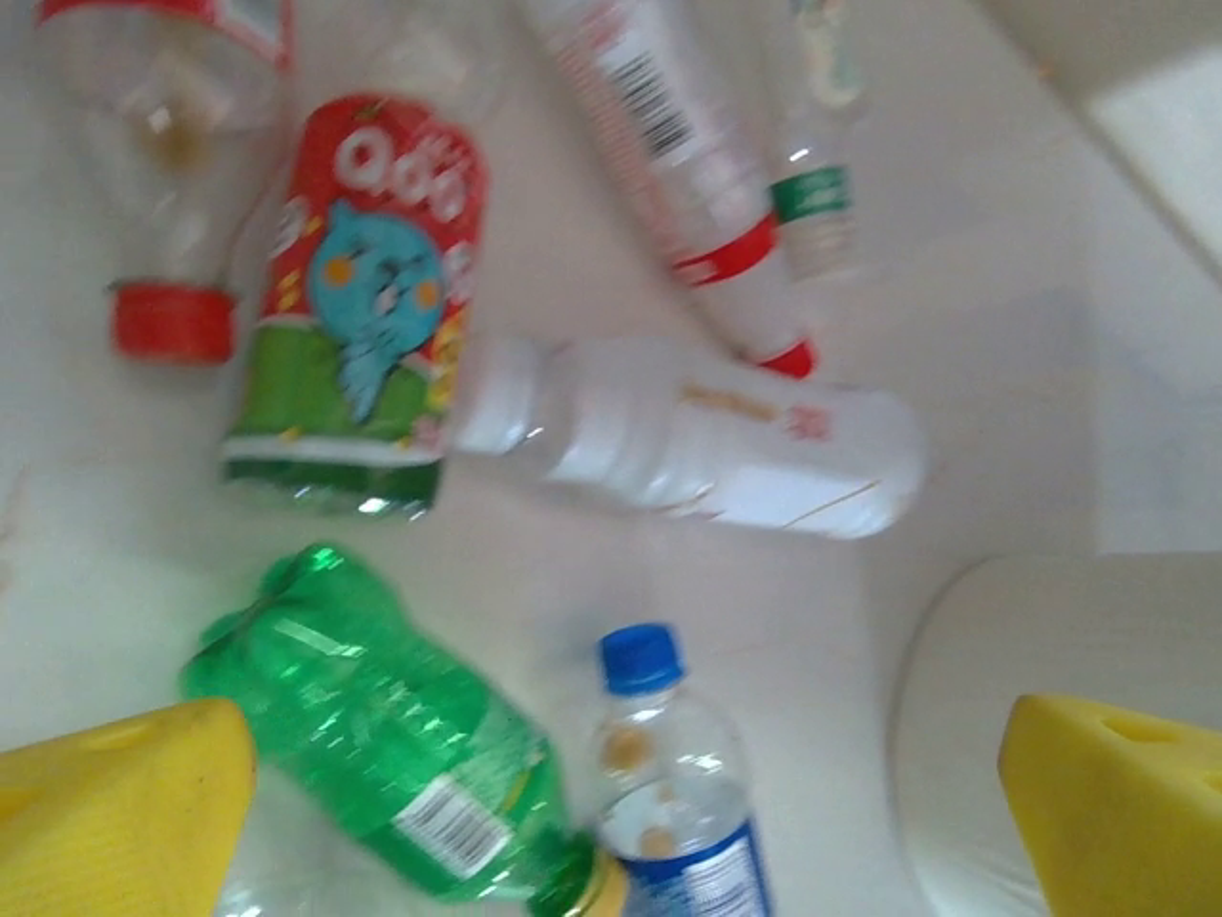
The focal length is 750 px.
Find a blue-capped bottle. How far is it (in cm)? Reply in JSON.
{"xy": [676, 803], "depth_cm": 26.7}
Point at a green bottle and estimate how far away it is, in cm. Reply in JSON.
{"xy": [426, 765], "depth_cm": 20.8}
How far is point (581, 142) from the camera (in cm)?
32.0
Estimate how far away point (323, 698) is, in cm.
20.1
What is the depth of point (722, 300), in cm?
32.5
